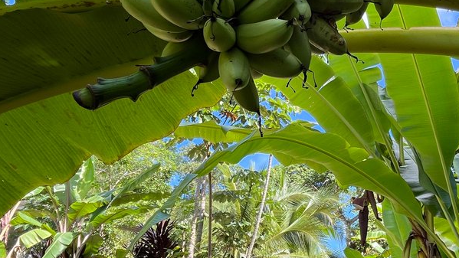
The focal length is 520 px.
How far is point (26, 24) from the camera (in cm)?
101.0
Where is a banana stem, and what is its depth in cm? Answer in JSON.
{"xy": [136, 80], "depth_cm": 66.3}
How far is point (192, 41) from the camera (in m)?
0.763
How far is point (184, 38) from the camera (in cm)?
78.0
